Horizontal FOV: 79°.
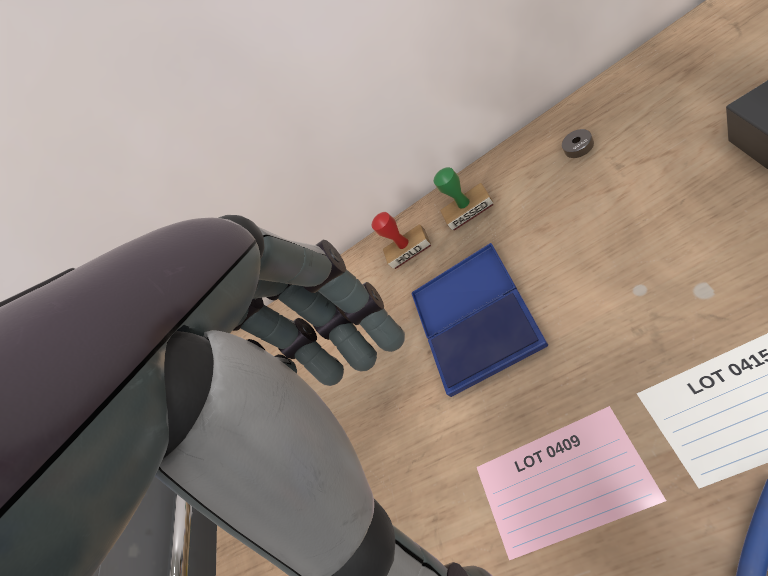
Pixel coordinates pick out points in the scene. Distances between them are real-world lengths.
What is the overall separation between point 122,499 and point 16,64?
1.737ft

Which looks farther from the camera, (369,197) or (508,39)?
(369,197)

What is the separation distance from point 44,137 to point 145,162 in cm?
9.4

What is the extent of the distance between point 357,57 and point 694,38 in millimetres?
367

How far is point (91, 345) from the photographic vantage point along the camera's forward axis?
0.07 m

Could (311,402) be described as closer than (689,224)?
Yes

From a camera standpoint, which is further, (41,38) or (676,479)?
(41,38)

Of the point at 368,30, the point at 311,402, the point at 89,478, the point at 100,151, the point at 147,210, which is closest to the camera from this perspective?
the point at 89,478

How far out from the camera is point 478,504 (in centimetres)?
40.3

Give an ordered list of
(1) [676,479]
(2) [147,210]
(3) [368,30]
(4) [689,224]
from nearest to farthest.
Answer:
(1) [676,479] < (4) [689,224] < (3) [368,30] < (2) [147,210]

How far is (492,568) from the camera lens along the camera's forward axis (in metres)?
0.37

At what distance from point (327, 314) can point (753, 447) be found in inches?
12.39

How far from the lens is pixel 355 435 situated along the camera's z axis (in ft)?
1.68

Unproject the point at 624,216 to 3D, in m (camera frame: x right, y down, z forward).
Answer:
(0.235, -0.070, 0.452)

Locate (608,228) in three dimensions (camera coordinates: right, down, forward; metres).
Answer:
(0.221, -0.059, 0.456)

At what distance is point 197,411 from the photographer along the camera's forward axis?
3.05 inches

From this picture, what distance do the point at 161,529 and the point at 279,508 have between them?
67.6 cm

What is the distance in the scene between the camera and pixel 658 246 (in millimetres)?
419

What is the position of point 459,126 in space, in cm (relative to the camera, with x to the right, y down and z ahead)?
(9.4, -20.0, 57.4)

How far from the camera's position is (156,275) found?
0.09 m

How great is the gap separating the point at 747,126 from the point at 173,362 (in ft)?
1.57

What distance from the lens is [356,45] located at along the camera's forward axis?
47.9cm

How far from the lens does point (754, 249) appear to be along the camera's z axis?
373mm
